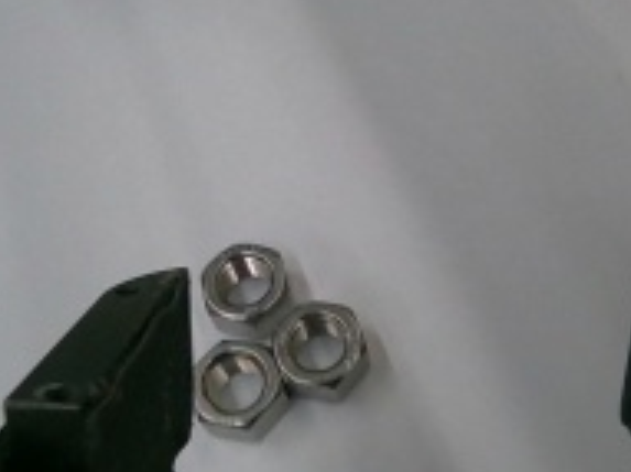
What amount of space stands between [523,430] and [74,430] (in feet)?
0.404

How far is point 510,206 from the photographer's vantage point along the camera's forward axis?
7.71 inches

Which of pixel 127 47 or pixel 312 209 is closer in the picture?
pixel 312 209

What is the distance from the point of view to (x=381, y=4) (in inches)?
9.50

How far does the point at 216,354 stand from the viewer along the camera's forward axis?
0.556 ft

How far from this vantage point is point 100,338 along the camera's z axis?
8.2 centimetres

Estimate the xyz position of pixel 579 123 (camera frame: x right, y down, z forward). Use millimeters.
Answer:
(77, -32, 207)

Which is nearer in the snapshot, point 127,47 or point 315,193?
point 315,193

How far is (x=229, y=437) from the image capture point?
167 millimetres

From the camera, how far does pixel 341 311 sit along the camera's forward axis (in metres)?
0.171

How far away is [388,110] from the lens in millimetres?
218

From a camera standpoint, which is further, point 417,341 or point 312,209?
point 312,209

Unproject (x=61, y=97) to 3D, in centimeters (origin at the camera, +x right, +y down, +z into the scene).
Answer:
(-8.2, -4.5, 23.8)

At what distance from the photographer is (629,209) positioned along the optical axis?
190 mm

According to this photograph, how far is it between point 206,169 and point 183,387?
12.6 centimetres

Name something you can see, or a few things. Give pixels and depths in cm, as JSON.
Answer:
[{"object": "nuts", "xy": [295, 354], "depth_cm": 17.3}]

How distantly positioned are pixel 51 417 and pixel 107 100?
0.598 feet

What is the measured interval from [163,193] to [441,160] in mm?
81
